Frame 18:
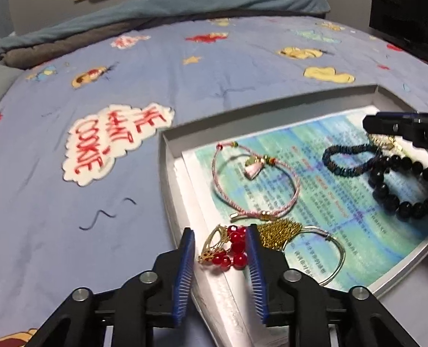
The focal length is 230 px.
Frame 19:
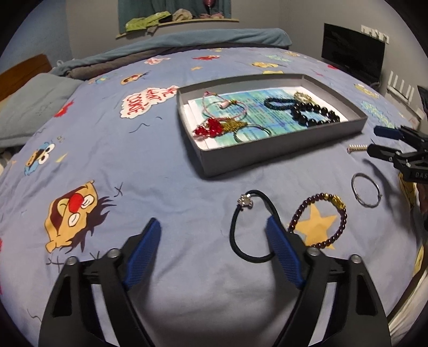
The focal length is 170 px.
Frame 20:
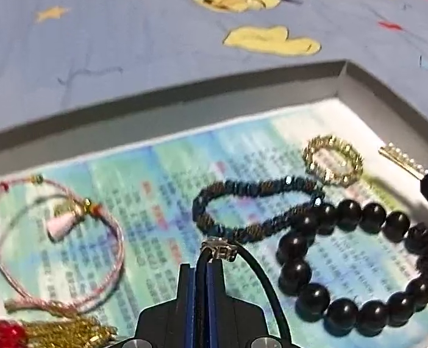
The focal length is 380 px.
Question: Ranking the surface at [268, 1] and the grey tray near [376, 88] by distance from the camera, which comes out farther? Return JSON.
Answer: {"result": "surface at [268, 1]"}

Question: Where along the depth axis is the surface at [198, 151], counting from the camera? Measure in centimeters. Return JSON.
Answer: {"result_cm": 22.9}

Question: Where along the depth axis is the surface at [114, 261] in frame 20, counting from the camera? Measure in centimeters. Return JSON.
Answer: {"result_cm": 17.1}

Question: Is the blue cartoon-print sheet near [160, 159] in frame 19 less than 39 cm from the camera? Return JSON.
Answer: {"result": true}

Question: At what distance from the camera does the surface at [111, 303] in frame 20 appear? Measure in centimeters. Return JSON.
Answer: {"result_cm": 15.5}

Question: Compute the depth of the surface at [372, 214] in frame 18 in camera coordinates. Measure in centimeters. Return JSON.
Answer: {"result_cm": 15.3}

